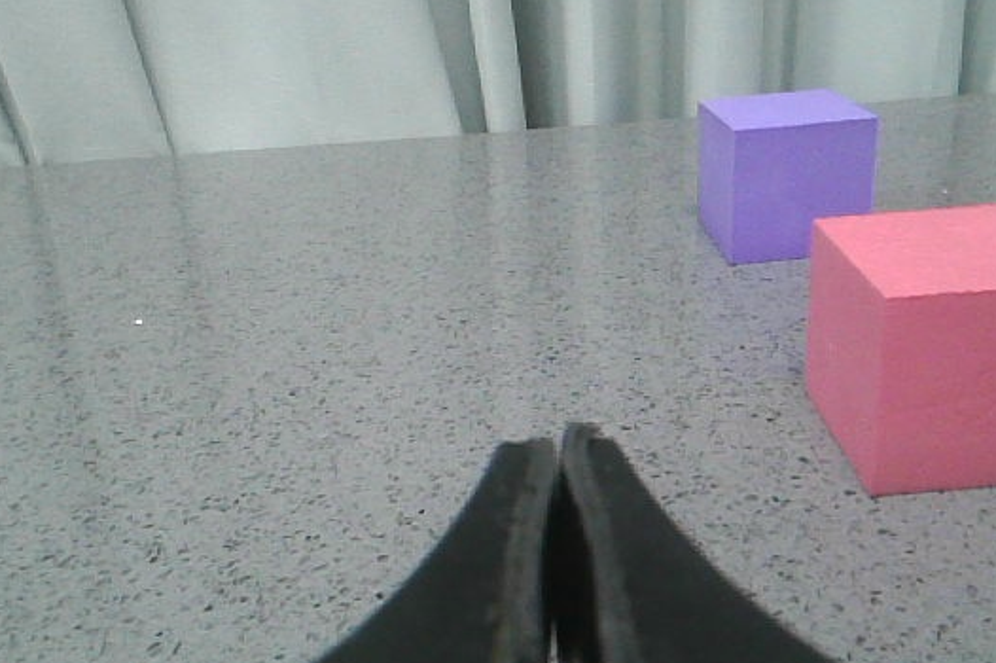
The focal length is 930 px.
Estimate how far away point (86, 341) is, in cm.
37.2
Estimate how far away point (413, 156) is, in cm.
60.0
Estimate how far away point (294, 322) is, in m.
0.375
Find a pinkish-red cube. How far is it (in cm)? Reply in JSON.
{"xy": [962, 326], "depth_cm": 23.1}
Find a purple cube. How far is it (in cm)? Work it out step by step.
Location: (786, 158)
Endpoints: (699, 176), (871, 176)
Span in the image = 871 − 699 = 172 px
Physical span ≈ 7.7 cm
Distance from the camera = focal length × physical span ÷ span in the image = 930 × 7.7 ÷ 172 = 41.6 cm
